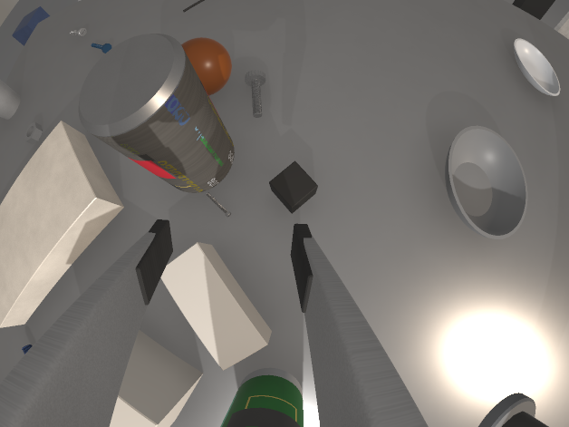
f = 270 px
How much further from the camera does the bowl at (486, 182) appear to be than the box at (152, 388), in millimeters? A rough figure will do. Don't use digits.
seventy-two millimetres
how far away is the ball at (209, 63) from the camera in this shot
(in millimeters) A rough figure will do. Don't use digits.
one hundred eighty-six millimetres
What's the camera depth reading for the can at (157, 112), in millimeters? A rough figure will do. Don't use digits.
one hundred three millimetres
